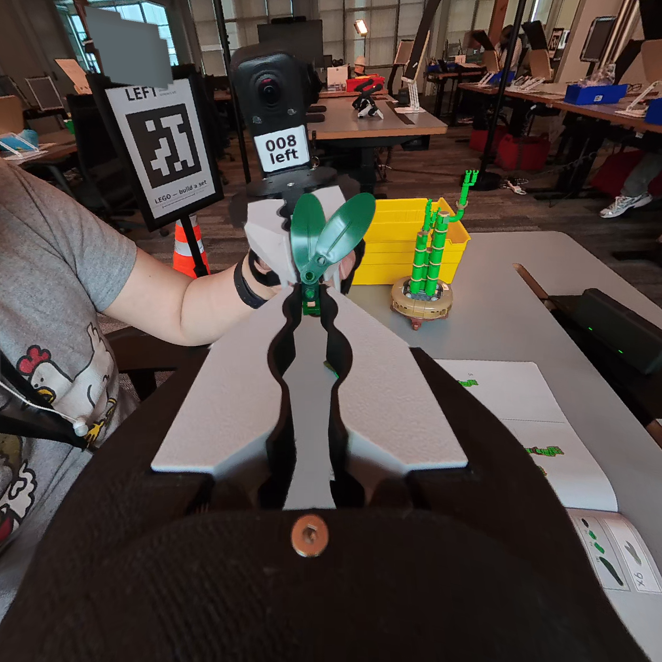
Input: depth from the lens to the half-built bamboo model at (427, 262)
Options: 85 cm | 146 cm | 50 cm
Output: 50 cm
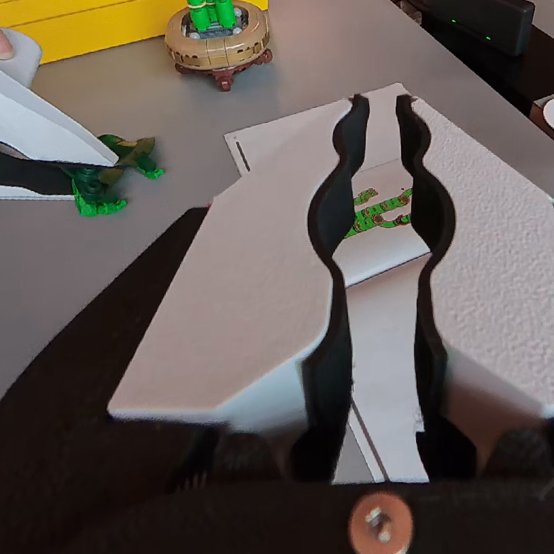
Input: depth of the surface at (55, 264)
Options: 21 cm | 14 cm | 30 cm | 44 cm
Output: 44 cm
